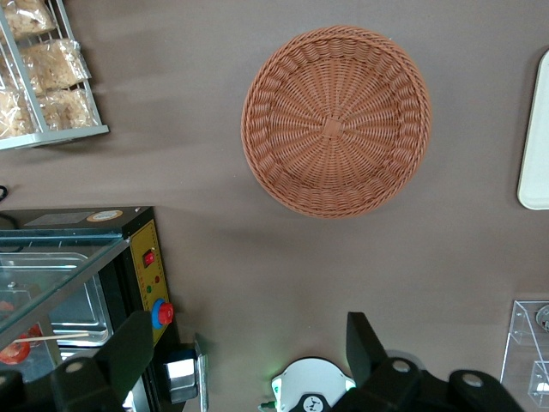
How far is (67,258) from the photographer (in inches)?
19.44

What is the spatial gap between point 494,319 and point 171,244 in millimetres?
666

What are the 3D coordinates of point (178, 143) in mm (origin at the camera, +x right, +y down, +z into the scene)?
(-180, -122, 610)

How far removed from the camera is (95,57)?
1.886ft

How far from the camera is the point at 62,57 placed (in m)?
0.55

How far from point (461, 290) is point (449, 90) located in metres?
0.38

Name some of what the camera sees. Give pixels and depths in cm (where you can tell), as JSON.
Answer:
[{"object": "tray", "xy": [537, 146]}, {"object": "basket", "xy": [335, 121], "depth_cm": 55.7}]

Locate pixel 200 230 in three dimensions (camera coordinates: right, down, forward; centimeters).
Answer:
(-15.2, 4.0, 66.3)

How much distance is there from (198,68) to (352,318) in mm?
540

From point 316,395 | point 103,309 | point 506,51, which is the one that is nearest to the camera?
point 506,51

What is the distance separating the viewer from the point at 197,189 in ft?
2.08

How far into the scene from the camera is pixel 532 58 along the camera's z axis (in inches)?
20.12

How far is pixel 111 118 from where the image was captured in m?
0.61

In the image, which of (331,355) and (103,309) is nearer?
(103,309)

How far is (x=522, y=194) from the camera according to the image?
0.57 m

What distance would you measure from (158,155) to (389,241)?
0.47 m

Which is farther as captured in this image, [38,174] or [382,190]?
[38,174]

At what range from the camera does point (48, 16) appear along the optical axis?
53.1 cm
